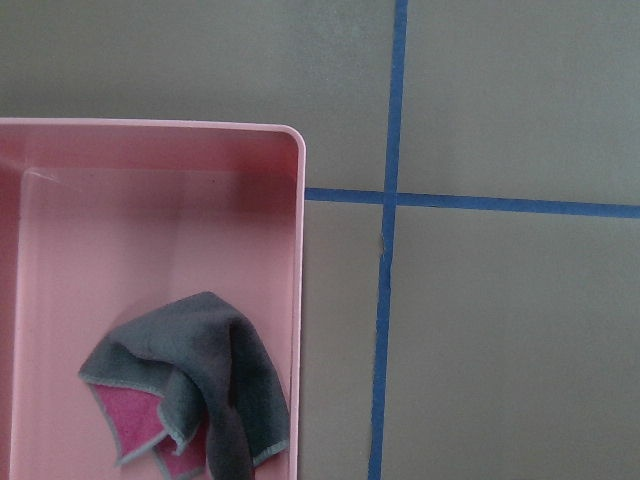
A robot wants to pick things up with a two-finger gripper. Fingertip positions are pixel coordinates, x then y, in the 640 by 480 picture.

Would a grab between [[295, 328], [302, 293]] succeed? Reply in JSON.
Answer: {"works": false, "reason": "too_narrow"}

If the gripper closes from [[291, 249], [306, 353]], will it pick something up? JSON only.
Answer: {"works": false, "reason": "too_narrow"}

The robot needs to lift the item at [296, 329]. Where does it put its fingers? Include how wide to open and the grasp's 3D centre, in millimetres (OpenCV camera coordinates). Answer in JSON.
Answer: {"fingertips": [[279, 305], [319, 306]], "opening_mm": 27, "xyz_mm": [-15, 45, 310]}

